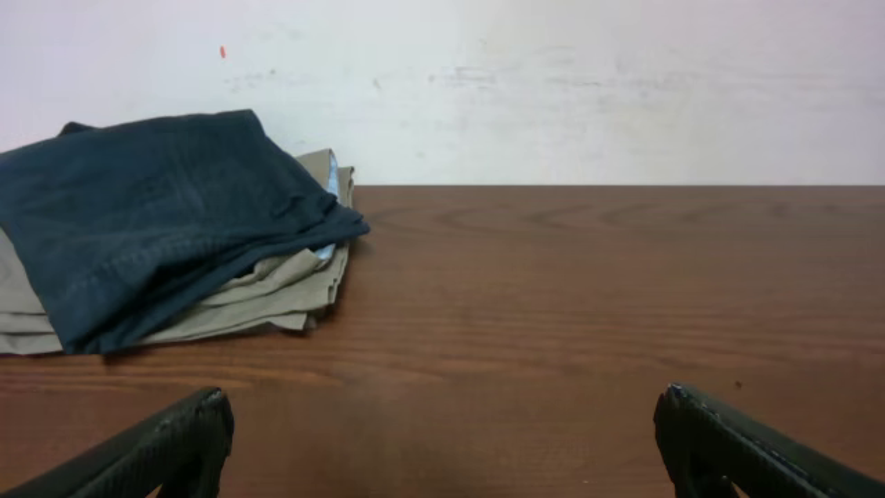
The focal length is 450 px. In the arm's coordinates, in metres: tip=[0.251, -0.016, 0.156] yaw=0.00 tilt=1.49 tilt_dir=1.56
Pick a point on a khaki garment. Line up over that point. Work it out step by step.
Khaki garment: at (286, 289)
Where the gripper would land: below the picture
Error right in the picture ≈ -0.117 m
Error up in the picture ≈ 0.226 m
Picture right, in the arm's axes = (cos(yaw), sin(yaw)) = (cos(0.00), sin(0.00)) = (1.000, 0.000)
Picture up, in the arm's axes = (-sin(yaw), cos(yaw)) = (0.000, 1.000)
Move = error right × picture right + error up × picture up = -0.117 × (1.000, 0.000) + 0.226 × (0.000, 1.000) = (-0.117, 0.226) m
Goal = tip + move = (0.251, -0.016) + (-0.117, 0.226) = (0.134, 0.210) m
Distance to move = √((-0.117)² + 0.226²) = 0.254 m
Lined up before moving (within 0.02 m)? 0.254 ≥ 0.02, so no
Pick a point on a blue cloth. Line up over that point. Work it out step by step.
Blue cloth: at (148, 205)
Where the gripper would land: below the picture
Error right in the picture ≈ -0.260 m
Error up in the picture ≈ 0.299 m
Picture right, in the arm's axes = (cos(yaw), sin(yaw)) = (cos(0.00), sin(0.00)) = (1.000, 0.000)
Picture up, in the arm's axes = (-sin(yaw), cos(yaw)) = (0.000, 1.000)
Move = error right × picture right + error up × picture up = -0.260 × (1.000, 0.000) + 0.299 × (0.000, 1.000) = (-0.260, 0.299) m
Goal = tip + move = (0.251, -0.016) + (-0.260, 0.299) = (-0.009, 0.283) m
Distance to move = √((-0.260)² + 0.299²) = 0.396 m
Lined up before moving (within 0.02 m)? 0.396 ≥ 0.02, so no
